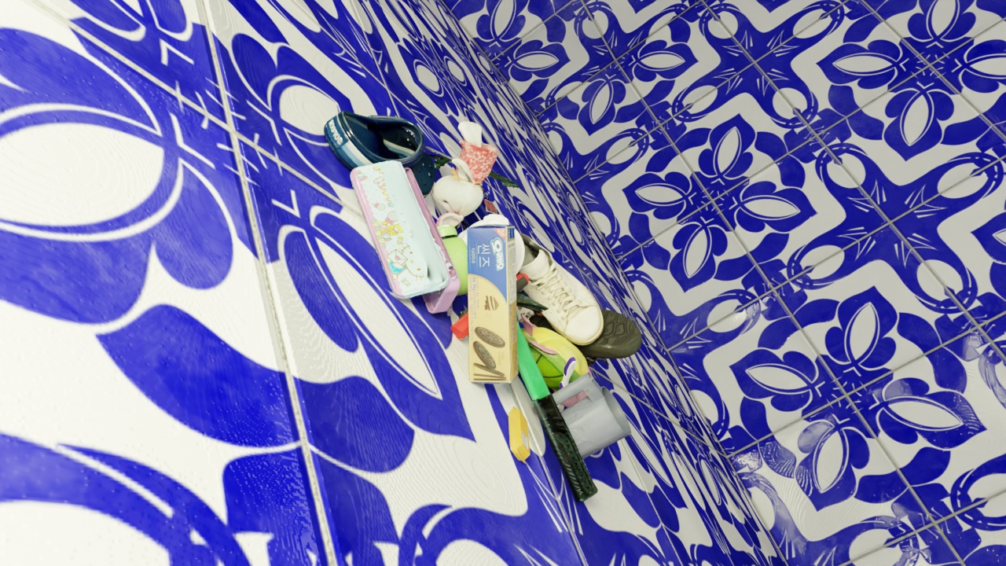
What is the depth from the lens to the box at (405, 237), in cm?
95.0
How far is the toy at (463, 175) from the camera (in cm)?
116.2
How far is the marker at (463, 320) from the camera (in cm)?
101.7
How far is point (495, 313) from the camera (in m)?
0.923
